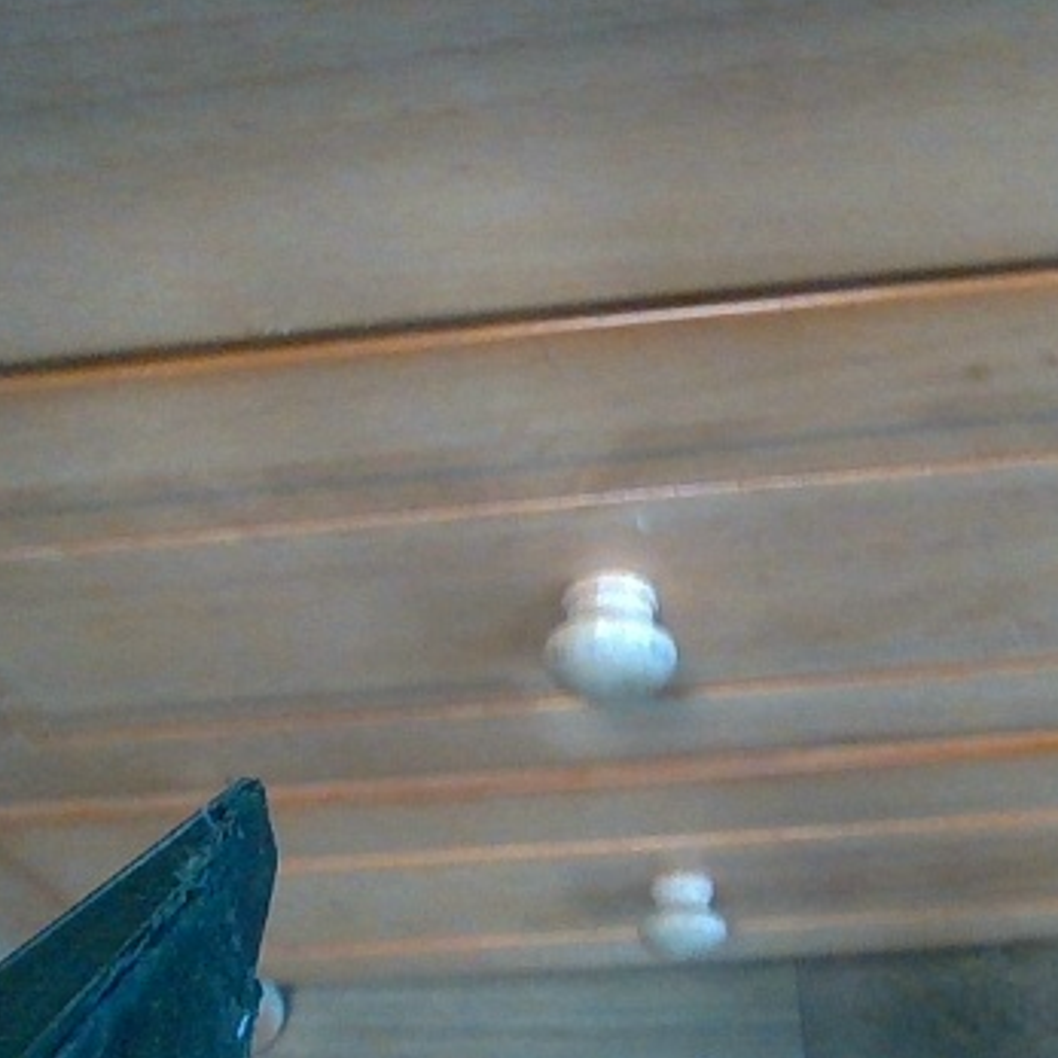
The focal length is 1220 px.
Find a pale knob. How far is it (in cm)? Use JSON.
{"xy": [608, 654], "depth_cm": 22.5}
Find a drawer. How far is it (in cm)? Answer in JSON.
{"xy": [1056, 830], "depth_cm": 33.0}
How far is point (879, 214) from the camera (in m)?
0.17
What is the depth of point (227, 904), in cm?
8.9
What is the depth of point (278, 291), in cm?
17.4
